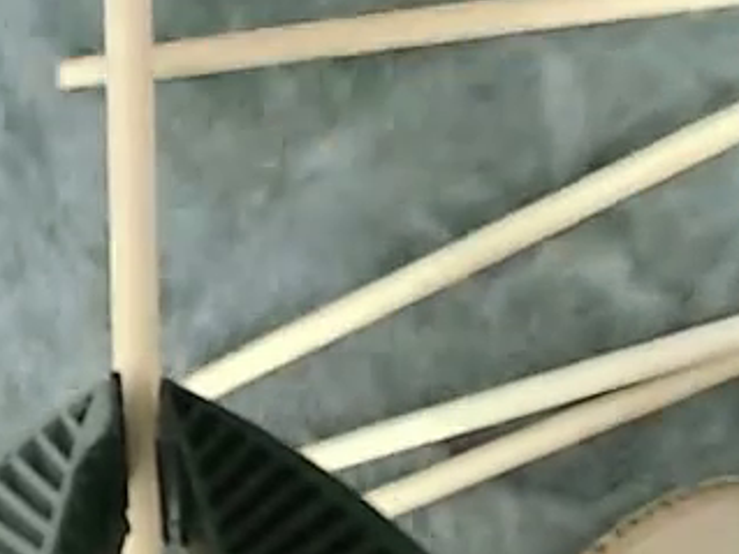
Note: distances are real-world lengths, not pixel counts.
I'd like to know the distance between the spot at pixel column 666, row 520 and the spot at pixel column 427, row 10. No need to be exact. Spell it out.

Ten centimetres.

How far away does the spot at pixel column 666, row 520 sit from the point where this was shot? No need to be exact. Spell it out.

Nineteen centimetres.

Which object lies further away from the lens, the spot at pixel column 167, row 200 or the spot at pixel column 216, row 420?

The spot at pixel column 167, row 200.

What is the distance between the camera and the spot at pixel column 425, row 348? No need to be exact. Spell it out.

Nineteen centimetres.

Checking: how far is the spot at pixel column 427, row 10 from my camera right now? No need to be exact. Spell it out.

Seventeen centimetres.

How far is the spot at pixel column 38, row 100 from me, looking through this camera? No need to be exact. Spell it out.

Seventeen centimetres.

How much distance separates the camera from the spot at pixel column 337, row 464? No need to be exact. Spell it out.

Nineteen centimetres.

